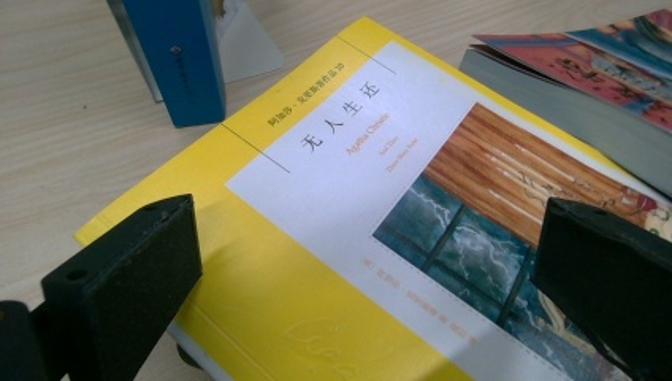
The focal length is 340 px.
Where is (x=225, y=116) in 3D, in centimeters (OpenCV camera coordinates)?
(-6.1, -4.2, 19.5)

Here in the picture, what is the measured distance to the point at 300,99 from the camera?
0.436ft

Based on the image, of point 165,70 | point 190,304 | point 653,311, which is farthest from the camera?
point 165,70

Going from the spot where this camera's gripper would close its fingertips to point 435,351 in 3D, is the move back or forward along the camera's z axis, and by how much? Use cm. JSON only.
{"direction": "back", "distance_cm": 1.9}

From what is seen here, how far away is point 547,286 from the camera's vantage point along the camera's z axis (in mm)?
85

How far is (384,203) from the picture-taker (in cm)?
11.5

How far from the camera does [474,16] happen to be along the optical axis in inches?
10.72

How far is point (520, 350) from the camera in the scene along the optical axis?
0.095m

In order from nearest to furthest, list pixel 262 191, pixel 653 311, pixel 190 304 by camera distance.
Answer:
pixel 653 311 < pixel 190 304 < pixel 262 191

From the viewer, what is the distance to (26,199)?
158 mm

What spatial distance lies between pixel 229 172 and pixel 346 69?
0.066 metres

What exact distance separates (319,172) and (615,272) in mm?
82

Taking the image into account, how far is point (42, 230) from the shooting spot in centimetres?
15.0

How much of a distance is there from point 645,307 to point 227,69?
22.0 centimetres

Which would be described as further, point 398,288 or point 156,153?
point 156,153

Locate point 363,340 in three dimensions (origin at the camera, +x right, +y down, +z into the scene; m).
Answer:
(0.008, 0.041, 0.093)

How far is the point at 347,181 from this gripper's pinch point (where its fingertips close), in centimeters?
1.2

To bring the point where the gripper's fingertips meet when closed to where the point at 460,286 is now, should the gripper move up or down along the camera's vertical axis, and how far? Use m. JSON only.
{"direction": "down", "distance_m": 0.022}

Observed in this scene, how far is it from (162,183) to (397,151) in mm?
79

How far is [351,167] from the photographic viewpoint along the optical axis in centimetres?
12.0

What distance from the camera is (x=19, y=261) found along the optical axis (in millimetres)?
143

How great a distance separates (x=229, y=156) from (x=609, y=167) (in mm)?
145

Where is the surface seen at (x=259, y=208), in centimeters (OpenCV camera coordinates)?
(-2.4, 0.6, 11.0)

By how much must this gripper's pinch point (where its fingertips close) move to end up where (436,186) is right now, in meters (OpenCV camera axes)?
(0.025, -0.008, 0.008)

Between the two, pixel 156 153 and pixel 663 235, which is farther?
pixel 156 153

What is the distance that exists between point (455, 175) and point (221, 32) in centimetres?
18.8
